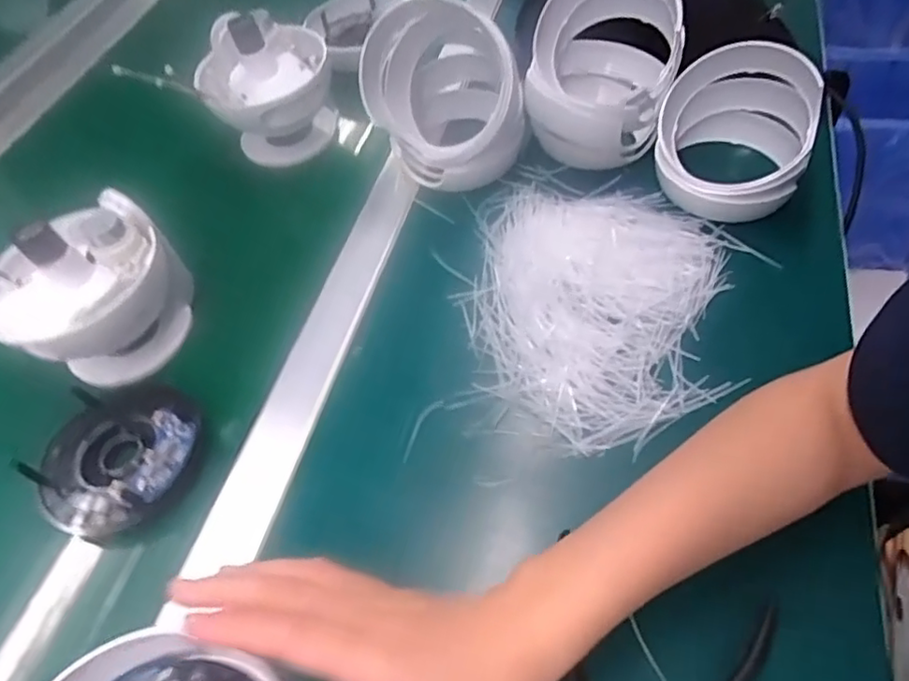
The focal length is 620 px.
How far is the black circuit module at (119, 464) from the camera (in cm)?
40.9
